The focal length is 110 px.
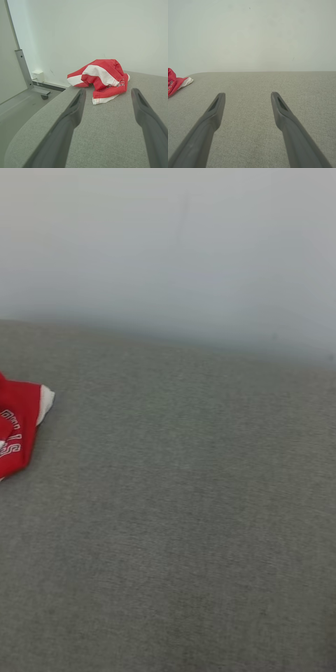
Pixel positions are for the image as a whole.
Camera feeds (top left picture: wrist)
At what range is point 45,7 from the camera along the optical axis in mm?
802

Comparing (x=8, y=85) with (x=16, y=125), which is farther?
(x=8, y=85)

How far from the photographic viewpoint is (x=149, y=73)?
611 millimetres

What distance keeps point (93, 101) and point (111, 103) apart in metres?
0.05

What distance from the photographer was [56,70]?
37.91 inches

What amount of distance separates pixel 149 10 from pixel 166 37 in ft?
0.53

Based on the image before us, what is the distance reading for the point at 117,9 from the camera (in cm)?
58.7

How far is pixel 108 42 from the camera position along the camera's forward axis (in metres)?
0.67

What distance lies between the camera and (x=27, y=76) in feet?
3.09

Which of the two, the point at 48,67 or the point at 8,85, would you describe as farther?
the point at 48,67

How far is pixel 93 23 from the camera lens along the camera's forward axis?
681 millimetres

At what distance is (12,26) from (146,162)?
3.238 ft

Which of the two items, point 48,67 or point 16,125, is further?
point 48,67

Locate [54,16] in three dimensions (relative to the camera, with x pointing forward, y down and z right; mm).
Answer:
(793, -440, -188)

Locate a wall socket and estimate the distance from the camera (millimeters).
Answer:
(37, 76), 1029 millimeters

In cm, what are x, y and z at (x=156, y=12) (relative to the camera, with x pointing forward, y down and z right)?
(50.0, -35.8, 35.6)

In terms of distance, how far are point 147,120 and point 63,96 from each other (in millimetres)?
337

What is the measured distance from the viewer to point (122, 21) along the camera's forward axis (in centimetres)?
59.4

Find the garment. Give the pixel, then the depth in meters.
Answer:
[102, 78], 0.332 meters
